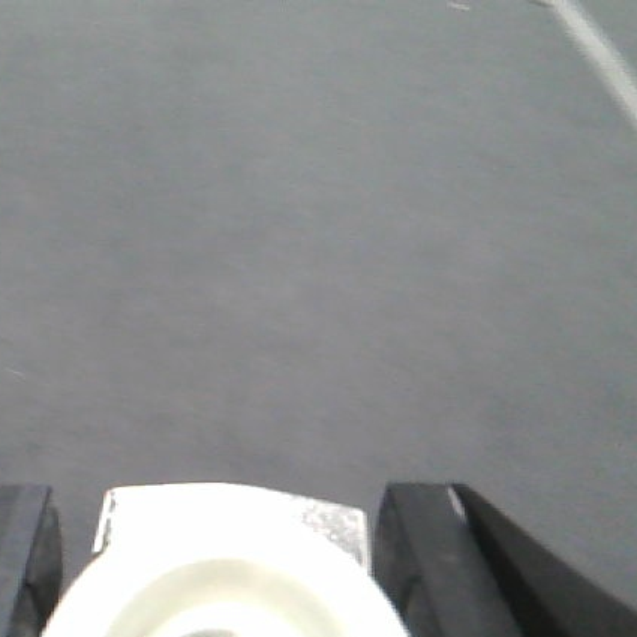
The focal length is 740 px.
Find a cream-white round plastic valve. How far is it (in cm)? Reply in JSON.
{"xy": [225, 603], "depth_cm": 9.5}
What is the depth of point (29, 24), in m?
0.787
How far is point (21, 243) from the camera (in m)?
0.542
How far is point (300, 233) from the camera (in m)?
0.558
